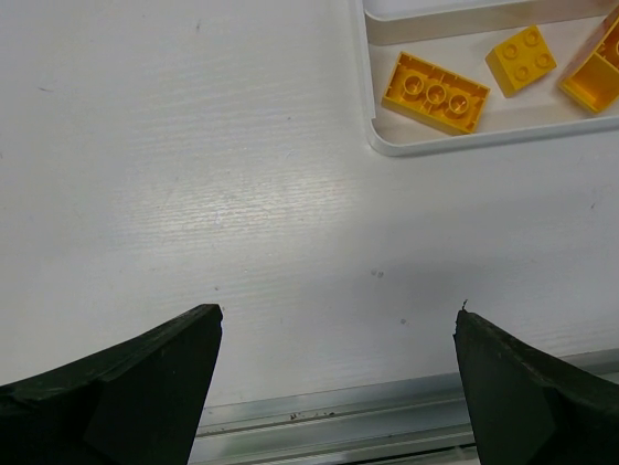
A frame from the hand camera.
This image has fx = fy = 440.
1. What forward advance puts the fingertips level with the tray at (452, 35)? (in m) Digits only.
0.229
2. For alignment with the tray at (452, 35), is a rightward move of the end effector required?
Yes
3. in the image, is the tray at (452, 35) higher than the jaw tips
Yes
